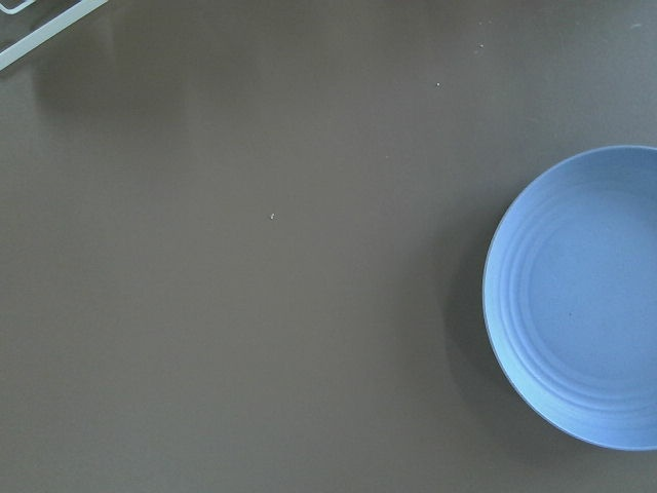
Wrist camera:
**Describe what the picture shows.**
A round, light blue dish sits at the right edge of a plain grey-brown surface, with part of a white object in the top left corner.

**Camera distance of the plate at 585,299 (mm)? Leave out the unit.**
379

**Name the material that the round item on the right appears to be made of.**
Probably plastic

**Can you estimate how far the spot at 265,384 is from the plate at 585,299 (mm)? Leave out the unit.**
262

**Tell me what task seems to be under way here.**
No clear task visible

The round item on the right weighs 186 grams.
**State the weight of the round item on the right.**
It weighs 186 grams.

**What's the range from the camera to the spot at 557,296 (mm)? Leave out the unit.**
379

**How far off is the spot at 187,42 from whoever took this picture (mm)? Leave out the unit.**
392

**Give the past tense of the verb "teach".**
The past tense of "teach" is "taught".

